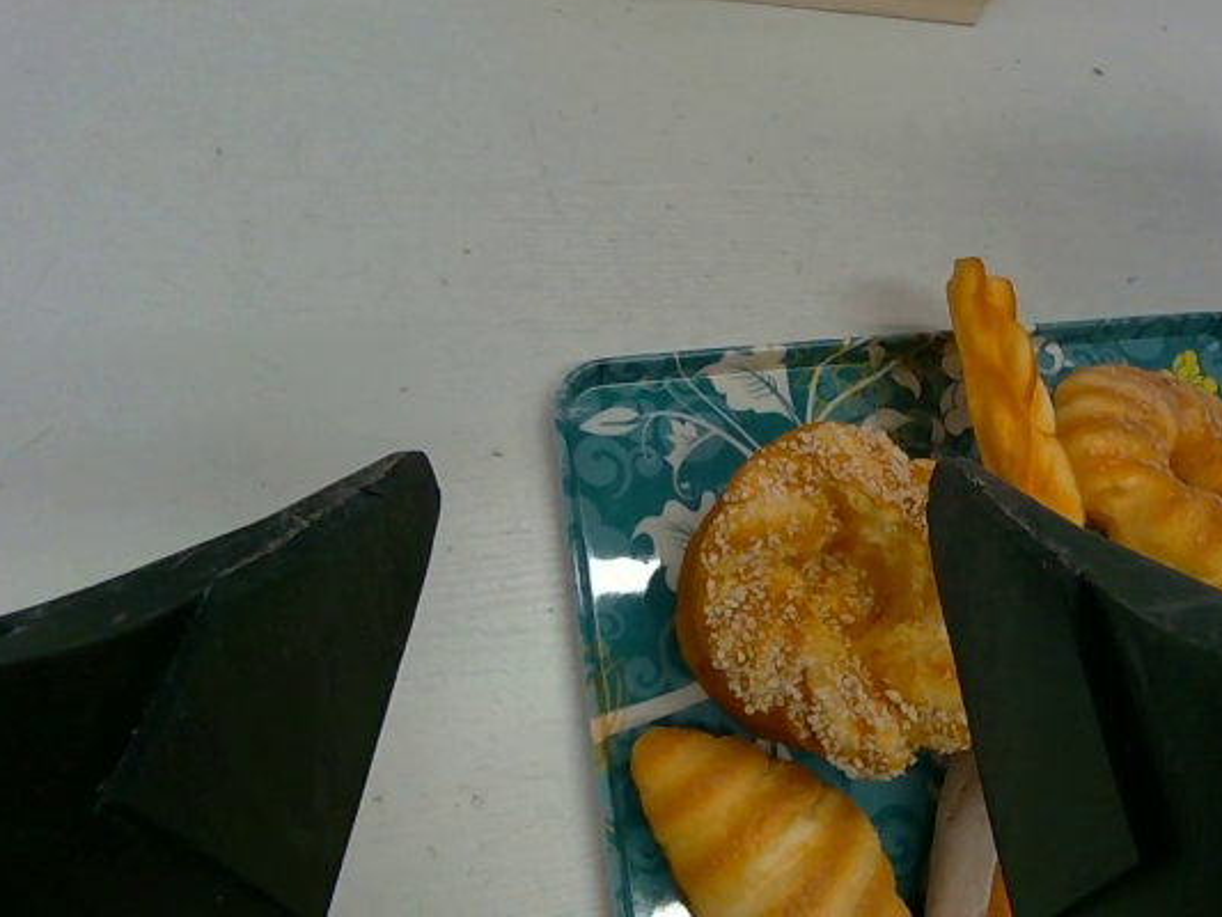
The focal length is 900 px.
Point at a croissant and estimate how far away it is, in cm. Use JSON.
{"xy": [760, 837], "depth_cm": 30.3}
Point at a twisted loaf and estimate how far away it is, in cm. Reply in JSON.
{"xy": [1003, 393], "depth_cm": 35.2}
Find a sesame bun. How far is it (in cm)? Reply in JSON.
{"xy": [842, 597], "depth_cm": 31.8}
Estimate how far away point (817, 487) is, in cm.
31.4
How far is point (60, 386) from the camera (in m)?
0.343
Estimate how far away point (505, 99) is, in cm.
43.5
